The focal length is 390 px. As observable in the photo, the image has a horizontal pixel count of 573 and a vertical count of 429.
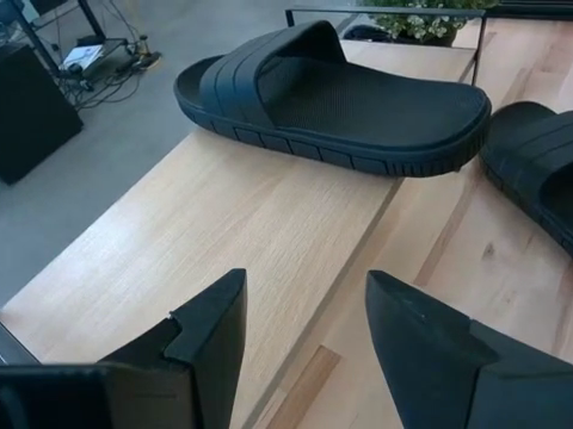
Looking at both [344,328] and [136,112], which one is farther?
[136,112]

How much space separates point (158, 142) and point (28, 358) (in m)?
2.302

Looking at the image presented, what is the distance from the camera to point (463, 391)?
62 millimetres

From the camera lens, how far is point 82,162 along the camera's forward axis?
2.409 m

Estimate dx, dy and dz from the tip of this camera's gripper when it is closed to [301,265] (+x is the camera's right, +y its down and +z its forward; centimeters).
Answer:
(0.2, 0.9, 11.2)

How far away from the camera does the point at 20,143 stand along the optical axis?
7.750ft

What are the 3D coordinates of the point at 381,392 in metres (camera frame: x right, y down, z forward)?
(0.074, 0.139, 0.302)

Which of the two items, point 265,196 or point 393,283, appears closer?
point 393,283

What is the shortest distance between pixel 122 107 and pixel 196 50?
74.6cm

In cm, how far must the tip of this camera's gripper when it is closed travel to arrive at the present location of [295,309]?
10.0

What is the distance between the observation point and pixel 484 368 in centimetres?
5.8

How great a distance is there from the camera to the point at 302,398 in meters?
0.314

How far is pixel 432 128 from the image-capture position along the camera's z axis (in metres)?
0.234

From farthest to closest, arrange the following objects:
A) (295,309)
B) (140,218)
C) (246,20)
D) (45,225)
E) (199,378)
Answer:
(246,20) → (45,225) → (140,218) → (295,309) → (199,378)

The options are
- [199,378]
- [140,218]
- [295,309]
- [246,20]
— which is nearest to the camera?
[199,378]

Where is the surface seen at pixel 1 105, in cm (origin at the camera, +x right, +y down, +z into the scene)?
(-169.0, -64.9, 221.5)

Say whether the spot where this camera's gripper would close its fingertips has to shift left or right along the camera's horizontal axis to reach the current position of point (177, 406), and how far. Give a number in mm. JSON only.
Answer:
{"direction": "left", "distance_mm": 21}

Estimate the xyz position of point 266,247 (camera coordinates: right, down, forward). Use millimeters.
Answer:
(-12, 20, 236)

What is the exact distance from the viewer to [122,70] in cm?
311.5

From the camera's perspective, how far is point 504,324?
311 millimetres

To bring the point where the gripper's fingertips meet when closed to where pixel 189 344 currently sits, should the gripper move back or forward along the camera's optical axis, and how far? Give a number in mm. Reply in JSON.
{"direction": "back", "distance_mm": 46}

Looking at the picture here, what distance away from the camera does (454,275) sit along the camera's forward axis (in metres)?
0.348

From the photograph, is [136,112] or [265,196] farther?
[136,112]

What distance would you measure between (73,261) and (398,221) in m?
0.298

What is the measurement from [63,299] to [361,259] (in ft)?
0.841

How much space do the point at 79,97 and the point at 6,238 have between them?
1388mm

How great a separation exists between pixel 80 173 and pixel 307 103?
8.006 ft
